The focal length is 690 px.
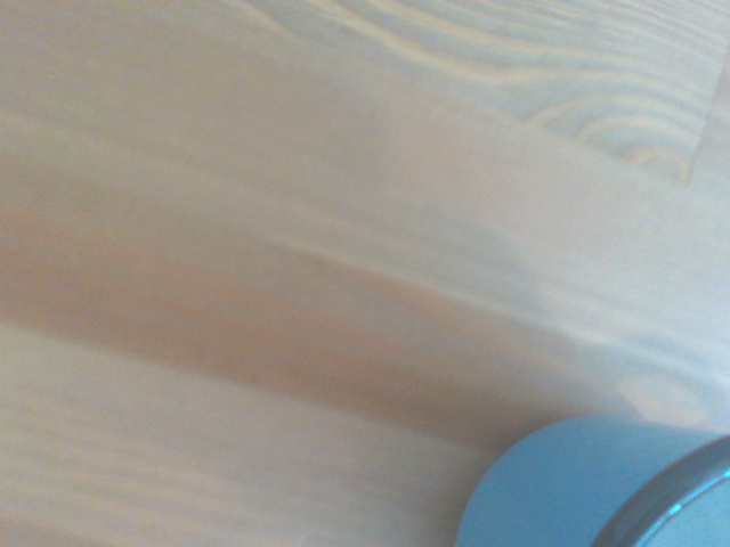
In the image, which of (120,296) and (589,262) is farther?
(589,262)

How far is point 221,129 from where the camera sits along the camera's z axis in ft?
0.55

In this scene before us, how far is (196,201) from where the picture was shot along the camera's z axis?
167mm

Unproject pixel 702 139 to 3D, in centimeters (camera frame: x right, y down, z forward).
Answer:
(9.4, -3.8, 19.6)

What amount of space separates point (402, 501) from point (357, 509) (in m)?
0.01

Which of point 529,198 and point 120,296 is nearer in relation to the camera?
point 120,296

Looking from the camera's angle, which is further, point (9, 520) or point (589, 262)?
point (589, 262)

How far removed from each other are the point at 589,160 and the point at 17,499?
0.17 meters

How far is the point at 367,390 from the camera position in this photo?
17.6cm

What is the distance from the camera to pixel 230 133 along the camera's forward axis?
16.9 cm

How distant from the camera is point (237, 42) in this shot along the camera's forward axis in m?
0.17

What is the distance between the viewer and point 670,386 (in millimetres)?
193

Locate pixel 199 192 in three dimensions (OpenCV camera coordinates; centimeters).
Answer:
(-4.1, -2.0, 16.7)

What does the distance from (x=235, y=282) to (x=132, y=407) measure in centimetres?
3.8

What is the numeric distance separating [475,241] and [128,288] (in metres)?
0.09

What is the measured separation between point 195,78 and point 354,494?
110 millimetres

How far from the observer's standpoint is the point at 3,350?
0.520ft

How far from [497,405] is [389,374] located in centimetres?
3.1

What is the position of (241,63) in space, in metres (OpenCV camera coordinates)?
(-0.031, -0.051, 0.169)

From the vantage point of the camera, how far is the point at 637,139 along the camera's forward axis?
7.54 inches

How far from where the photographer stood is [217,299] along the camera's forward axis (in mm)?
169
